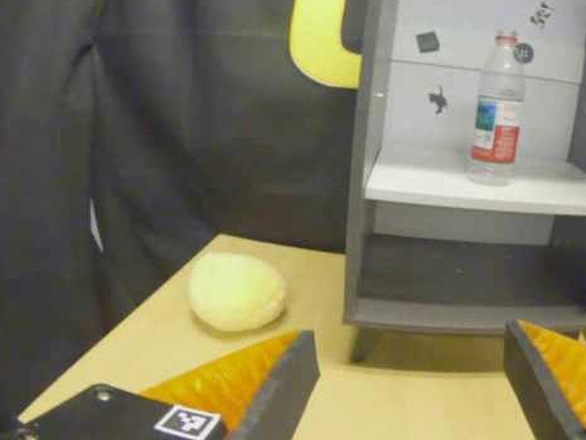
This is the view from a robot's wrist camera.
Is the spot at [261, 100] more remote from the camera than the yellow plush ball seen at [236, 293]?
yes

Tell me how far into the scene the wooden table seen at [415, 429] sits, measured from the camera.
48 centimetres

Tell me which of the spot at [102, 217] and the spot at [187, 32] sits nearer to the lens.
the spot at [187, 32]

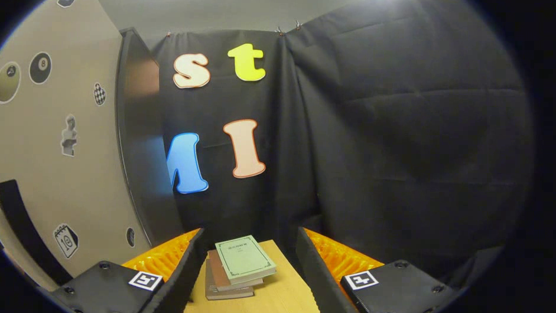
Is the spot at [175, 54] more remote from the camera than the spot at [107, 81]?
yes

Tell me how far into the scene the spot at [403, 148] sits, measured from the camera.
56 centimetres

